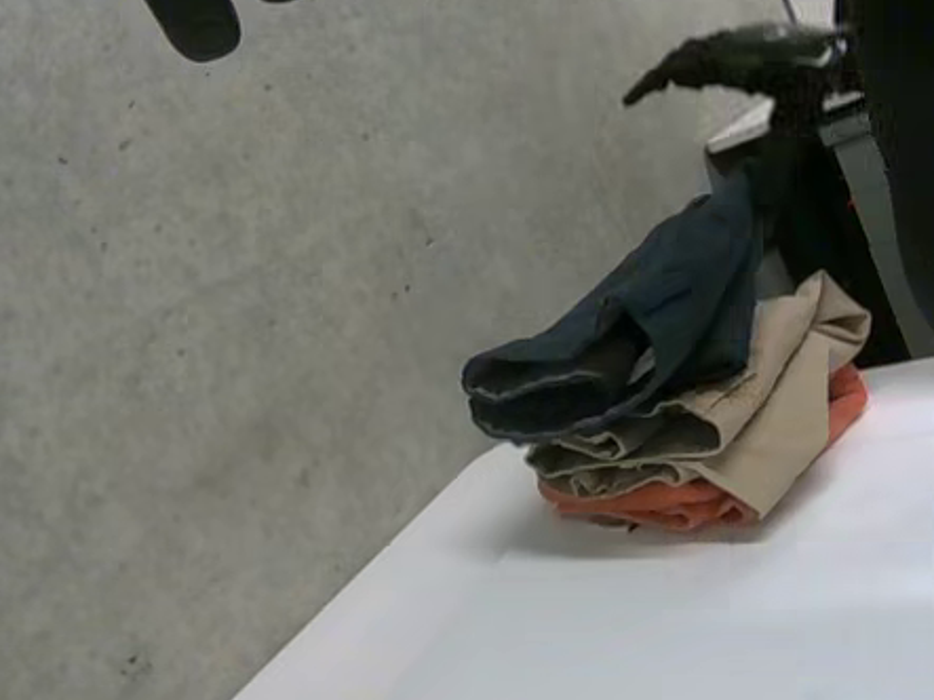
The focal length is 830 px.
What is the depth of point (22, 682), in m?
0.549
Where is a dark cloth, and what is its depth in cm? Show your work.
Pixel: (679, 300)
Edges: (505, 437), (760, 254)
Size in the image = sqrt((760 - 505)^2 + (437 - 254)^2) = 314 px
Actual size: about 23.0 cm
Depth = focal length * actual size / size in the image = 830 * 23.0 / 314 = 60.8 cm
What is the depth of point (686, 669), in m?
0.455
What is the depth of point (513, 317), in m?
1.081
